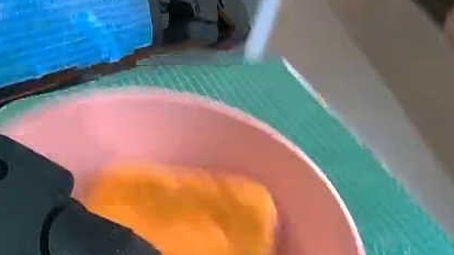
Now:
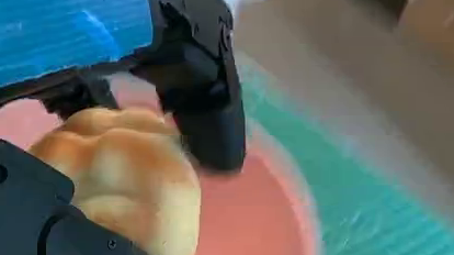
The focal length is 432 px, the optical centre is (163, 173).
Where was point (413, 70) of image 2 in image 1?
[449, 77]
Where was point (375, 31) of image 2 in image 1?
[416, 30]
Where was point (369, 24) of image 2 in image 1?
[410, 22]
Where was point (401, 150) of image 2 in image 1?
[423, 157]
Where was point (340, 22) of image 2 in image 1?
[381, 16]
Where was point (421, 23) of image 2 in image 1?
out of view
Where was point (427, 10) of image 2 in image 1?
out of view
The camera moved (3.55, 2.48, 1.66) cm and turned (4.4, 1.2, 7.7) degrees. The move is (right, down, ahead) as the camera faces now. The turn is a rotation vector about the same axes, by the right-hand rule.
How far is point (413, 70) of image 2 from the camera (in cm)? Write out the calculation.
In image 1: (449, 77)
Lens distortion: small
Without the rotation = (449, 77) rotated by (-4.4, -1.2, -7.7) degrees = (419, 77)
Shift in y = 77 - 70 = 7 px, too small to triangulate
Depth ≈ 209.4 cm
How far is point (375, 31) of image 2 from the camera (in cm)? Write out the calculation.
In image 1: (416, 30)
Lens distortion: small
Without the rotation = (416, 30) rotated by (-4.4, -1.2, -7.7) degrees = (380, 37)
Shift in y = 37 - 31 = 6 px, too small to triangulate
Depth ≈ 244.5 cm
